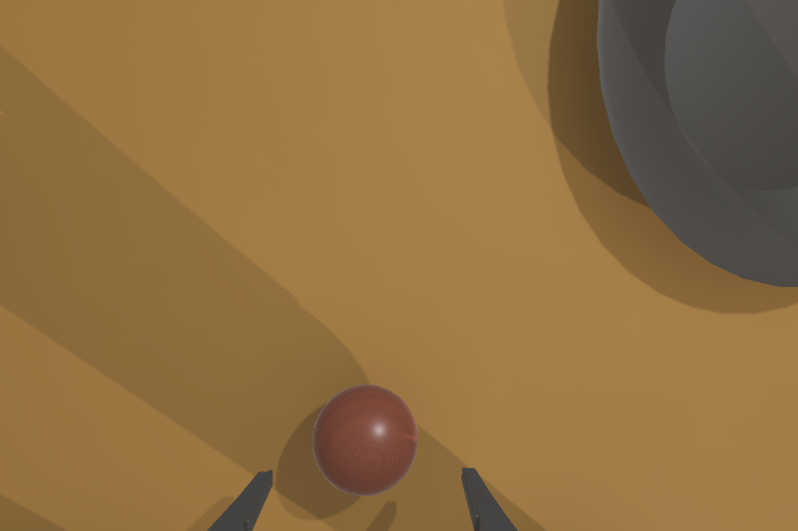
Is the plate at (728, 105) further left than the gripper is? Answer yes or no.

no

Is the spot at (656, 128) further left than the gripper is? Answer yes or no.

no

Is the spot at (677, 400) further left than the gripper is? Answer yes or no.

no

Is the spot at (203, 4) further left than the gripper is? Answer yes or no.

yes

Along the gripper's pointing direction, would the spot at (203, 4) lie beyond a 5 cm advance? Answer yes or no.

no

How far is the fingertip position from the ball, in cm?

about 1.5 cm

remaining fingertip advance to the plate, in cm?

about 6.6 cm

